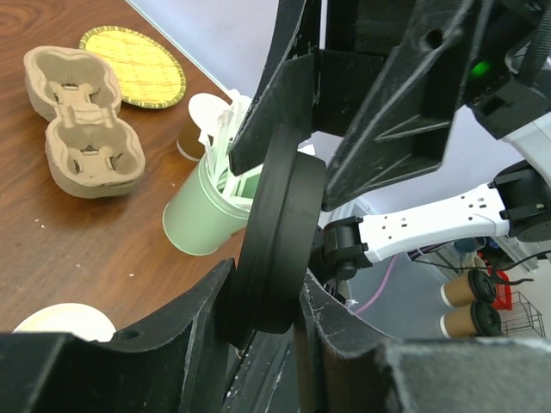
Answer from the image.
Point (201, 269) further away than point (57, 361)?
yep

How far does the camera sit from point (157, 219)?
50.6 cm

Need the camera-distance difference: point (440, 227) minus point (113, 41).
-12.3 cm

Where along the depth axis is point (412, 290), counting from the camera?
79.1 cm

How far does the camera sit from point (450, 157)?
71.3 cm

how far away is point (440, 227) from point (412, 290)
37.3 cm

